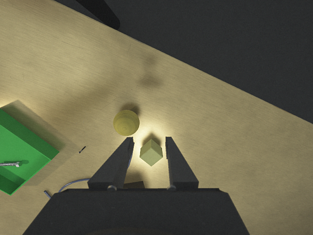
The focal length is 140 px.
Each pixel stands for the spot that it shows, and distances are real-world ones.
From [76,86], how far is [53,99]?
0.202 feet

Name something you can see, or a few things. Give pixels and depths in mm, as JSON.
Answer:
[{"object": "block", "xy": [151, 153], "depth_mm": 318}, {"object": "tray", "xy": [20, 153], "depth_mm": 349}, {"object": "bolt", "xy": [82, 150], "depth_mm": 350}, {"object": "ball", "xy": [126, 122], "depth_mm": 271}]

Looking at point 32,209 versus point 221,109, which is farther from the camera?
point 32,209

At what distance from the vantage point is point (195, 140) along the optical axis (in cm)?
35.6

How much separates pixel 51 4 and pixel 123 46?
0.439 feet

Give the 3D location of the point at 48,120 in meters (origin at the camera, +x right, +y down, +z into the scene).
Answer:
(-0.253, 0.008, 0.320)

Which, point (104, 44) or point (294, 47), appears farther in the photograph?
point (294, 47)

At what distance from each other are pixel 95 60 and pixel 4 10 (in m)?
0.16

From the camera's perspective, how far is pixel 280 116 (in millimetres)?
338

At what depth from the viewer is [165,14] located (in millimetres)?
1023

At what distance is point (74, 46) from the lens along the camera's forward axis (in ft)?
0.87

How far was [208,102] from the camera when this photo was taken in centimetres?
31.8

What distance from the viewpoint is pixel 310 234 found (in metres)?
0.54

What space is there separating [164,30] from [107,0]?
0.45 metres

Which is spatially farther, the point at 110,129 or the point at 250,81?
the point at 250,81

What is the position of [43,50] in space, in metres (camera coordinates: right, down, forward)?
(-0.218, -0.131, 0.264)

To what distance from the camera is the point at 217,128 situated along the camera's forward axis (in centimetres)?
34.5

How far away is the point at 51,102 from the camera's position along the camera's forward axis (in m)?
0.30
